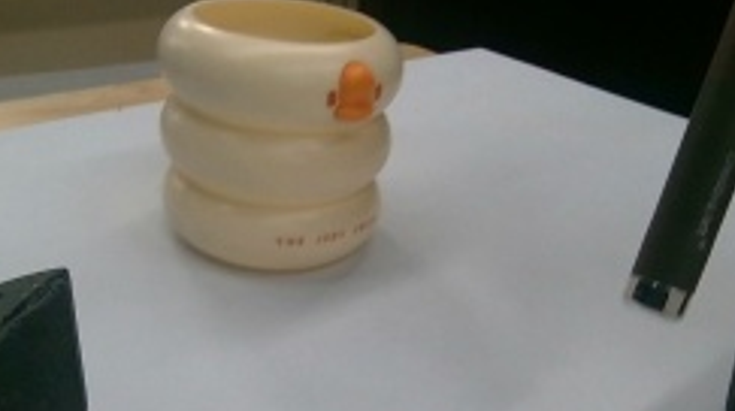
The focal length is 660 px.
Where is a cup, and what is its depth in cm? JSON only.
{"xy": [279, 64], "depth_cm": 23.6}
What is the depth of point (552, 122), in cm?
49.3
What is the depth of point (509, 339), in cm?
26.7
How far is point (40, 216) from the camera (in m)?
0.308
